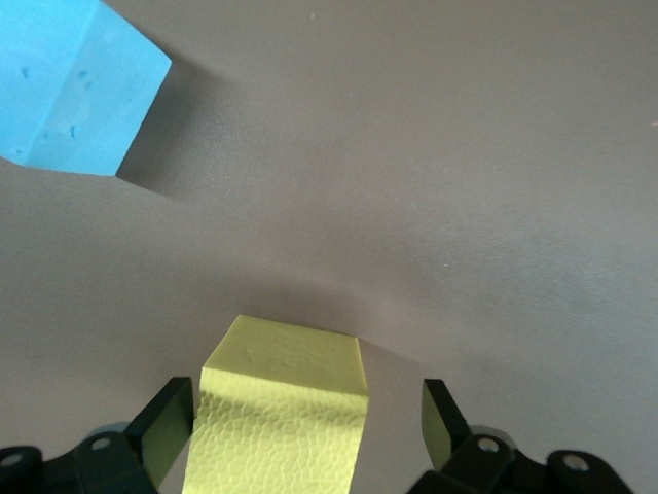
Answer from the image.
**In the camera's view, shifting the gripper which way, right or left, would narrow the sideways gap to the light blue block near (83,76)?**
left

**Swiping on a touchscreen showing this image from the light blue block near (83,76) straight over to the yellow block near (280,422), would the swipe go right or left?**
right

